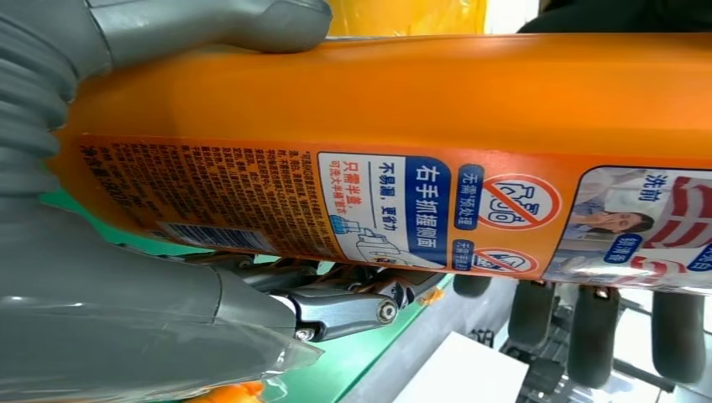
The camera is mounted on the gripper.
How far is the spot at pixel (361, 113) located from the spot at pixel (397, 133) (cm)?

1.0 centimetres

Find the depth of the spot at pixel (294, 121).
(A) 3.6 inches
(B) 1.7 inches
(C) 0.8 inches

(A) 3.6 inches

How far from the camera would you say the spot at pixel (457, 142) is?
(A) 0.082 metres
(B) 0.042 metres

(A) 0.082 metres

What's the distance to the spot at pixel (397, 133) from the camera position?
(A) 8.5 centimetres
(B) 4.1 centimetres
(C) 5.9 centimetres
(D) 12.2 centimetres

(A) 8.5 centimetres

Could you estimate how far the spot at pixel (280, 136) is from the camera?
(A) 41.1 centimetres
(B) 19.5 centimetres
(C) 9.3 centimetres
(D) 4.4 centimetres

(C) 9.3 centimetres

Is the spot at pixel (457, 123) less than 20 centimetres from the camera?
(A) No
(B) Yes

(B) Yes

